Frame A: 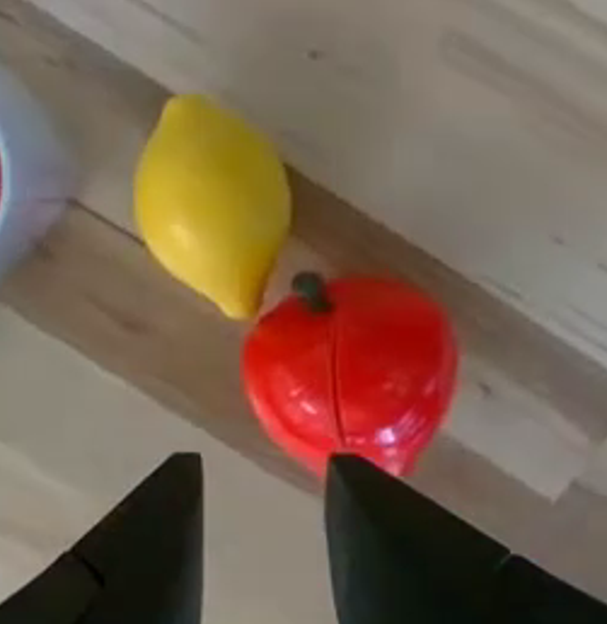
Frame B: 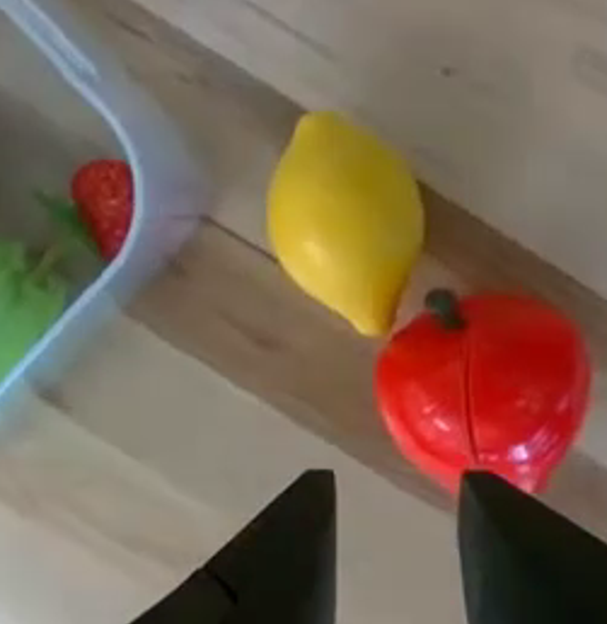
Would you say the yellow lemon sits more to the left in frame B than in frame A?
no

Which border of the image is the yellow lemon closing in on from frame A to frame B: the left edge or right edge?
right edge

